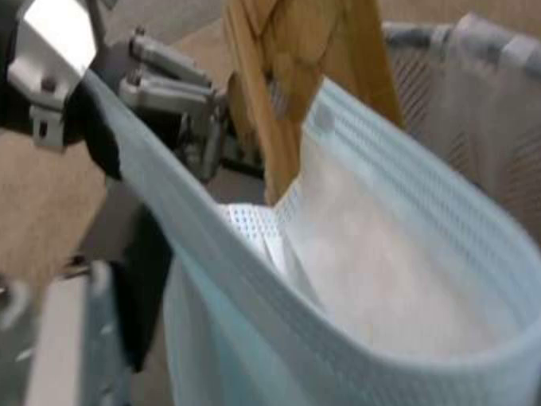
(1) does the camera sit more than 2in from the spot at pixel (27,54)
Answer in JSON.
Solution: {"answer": true}
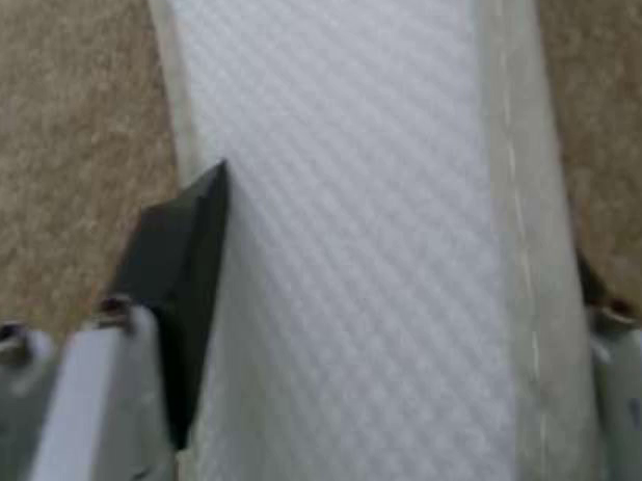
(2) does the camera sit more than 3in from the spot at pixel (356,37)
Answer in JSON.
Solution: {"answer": true}
